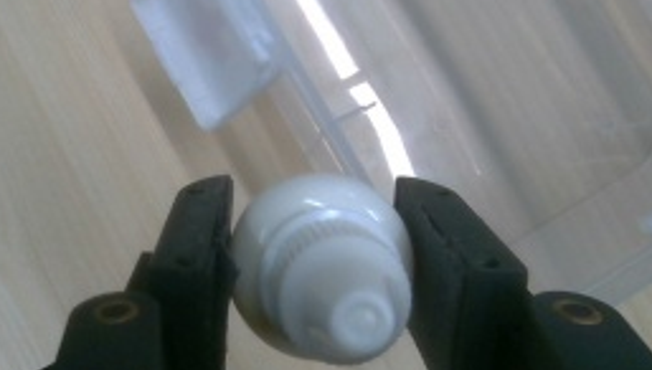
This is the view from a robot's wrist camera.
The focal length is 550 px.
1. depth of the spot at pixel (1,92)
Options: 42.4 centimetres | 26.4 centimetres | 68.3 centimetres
26.4 centimetres
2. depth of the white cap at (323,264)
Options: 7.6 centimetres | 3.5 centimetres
7.6 centimetres
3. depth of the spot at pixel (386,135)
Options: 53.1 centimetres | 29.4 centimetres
29.4 centimetres
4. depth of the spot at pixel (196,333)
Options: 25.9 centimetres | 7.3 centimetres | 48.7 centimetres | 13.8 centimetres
7.3 centimetres
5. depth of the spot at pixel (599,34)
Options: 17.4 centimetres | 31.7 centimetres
31.7 centimetres
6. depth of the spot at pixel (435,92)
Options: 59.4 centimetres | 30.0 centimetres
30.0 centimetres
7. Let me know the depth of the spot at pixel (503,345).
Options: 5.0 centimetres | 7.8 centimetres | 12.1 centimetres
7.8 centimetres
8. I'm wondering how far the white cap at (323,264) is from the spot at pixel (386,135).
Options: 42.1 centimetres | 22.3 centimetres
22.3 centimetres
